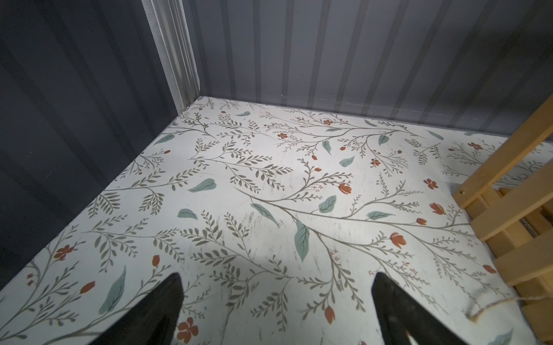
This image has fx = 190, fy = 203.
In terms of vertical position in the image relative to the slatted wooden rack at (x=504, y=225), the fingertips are further down.
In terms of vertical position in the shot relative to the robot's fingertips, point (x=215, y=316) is further down.
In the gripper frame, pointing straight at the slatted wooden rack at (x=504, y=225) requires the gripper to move down.
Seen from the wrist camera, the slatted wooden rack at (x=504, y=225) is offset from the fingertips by 211 millimeters to the right.
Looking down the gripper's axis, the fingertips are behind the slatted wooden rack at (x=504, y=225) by 76 millimeters.
